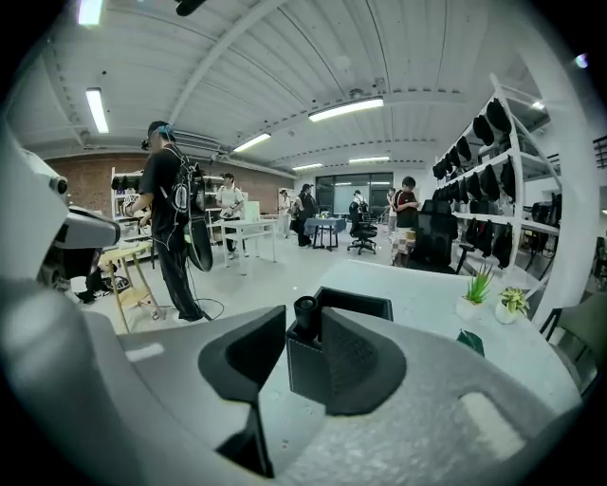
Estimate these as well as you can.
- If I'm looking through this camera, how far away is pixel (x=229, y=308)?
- ~131.6cm.
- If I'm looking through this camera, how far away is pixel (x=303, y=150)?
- ~399.9cm.
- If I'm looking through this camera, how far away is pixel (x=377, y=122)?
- ~227.5cm.
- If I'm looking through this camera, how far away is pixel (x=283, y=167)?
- ~490.1cm.
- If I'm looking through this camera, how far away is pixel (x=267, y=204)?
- ~498.1cm.
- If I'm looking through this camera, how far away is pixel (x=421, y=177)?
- ~373.6cm.
